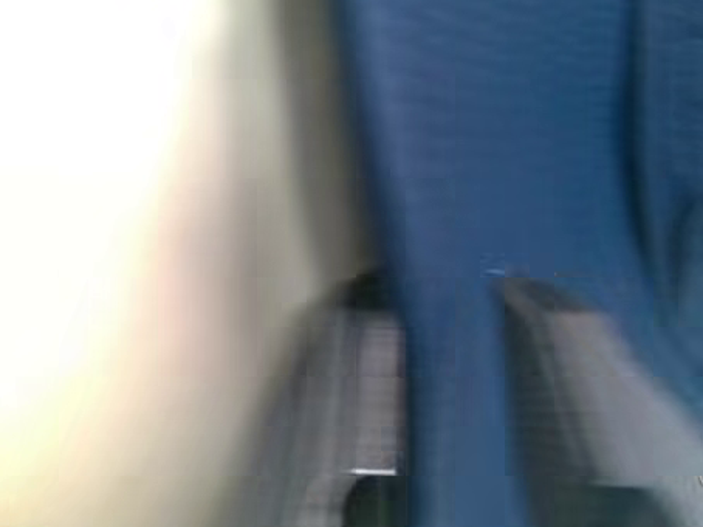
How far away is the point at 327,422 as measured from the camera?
0.206 ft

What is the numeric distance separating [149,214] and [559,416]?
0.056 metres

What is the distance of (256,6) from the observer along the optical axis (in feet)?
0.264

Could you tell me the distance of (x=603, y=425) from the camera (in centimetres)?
6.3

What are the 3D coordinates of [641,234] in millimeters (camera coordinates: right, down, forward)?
(75, -7, 158)

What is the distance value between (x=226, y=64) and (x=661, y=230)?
0.127m

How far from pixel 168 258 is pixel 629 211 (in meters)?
0.119

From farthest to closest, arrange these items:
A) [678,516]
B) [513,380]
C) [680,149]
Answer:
[680,149]
[513,380]
[678,516]

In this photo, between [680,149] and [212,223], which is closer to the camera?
[212,223]

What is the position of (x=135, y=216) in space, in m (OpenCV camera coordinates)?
(-0.028, -0.006, 0.079)

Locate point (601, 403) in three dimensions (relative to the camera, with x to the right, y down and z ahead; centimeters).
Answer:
(2.6, 1.5, 6.5)

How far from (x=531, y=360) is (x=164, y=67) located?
6.0 cm

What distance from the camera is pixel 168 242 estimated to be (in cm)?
8.1

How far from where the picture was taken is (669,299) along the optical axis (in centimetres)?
17.2

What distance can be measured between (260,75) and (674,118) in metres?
0.118

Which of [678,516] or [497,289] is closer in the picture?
[678,516]

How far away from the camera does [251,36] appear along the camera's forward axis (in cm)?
8.1

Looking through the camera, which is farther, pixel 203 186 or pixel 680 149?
pixel 680 149

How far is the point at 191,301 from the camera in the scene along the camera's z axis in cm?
8.3

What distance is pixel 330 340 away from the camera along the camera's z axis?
7.1 centimetres

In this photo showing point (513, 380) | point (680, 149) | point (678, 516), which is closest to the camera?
point (678, 516)

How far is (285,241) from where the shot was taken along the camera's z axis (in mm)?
87
